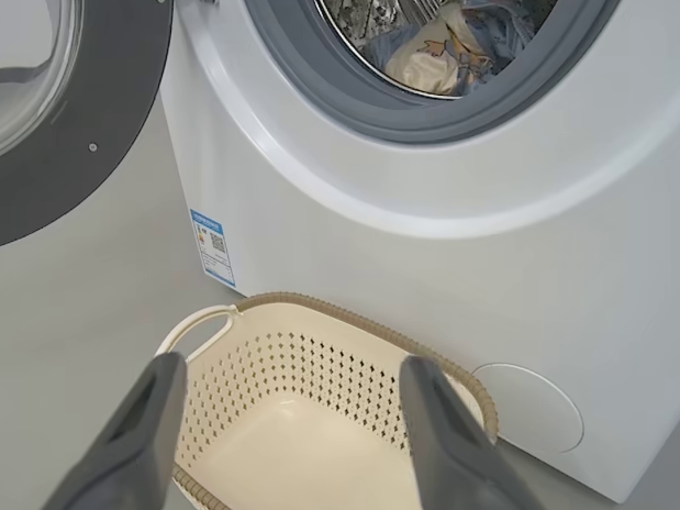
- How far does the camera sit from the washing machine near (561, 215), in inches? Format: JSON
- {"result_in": 14.9}
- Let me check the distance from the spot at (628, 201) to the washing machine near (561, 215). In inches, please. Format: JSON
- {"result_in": 1.6}
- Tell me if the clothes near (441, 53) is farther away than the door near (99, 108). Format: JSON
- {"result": true}
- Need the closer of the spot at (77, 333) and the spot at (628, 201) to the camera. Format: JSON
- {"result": "spot at (628, 201)"}
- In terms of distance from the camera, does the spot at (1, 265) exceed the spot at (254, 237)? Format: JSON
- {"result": true}
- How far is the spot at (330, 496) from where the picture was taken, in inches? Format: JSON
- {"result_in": 19.8}
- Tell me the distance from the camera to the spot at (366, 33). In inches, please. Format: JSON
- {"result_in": 23.1}
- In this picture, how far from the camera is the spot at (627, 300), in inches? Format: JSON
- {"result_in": 15.0}
